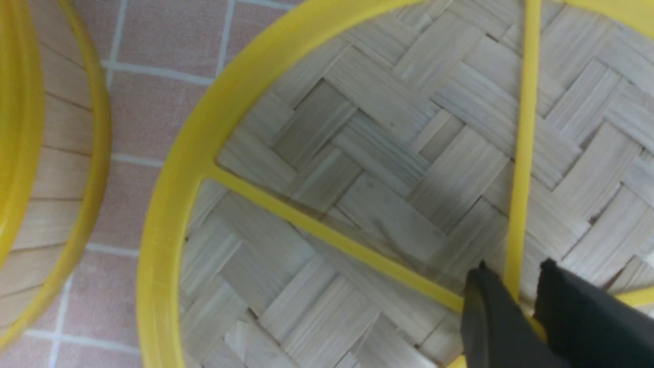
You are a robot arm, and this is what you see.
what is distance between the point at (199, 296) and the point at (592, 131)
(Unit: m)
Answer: About 0.164 metres.
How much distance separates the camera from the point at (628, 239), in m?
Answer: About 0.165 metres.
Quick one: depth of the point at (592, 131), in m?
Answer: About 0.171 metres.
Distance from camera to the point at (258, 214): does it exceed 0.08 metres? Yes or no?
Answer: Yes.
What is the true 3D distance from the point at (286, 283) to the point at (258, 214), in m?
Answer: About 0.030 metres.
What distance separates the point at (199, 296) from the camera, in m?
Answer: About 0.188 metres.
